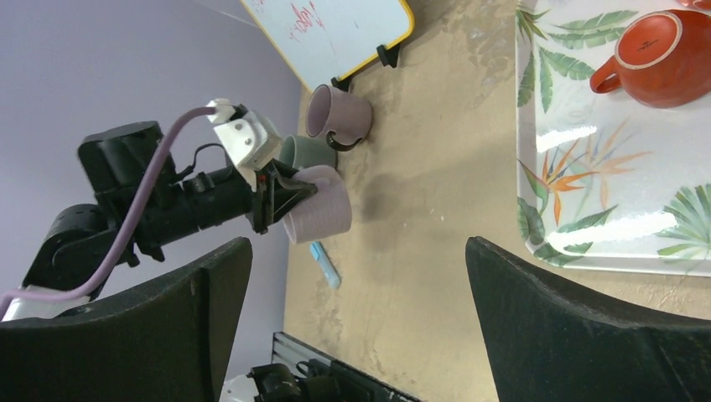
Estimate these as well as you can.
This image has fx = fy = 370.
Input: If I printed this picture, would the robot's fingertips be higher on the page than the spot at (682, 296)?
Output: Yes.
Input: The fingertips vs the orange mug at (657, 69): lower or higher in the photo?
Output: Lower.
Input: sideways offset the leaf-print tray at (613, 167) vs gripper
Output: Right: 0.212 meters.
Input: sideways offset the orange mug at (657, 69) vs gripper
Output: Right: 0.200 meters.
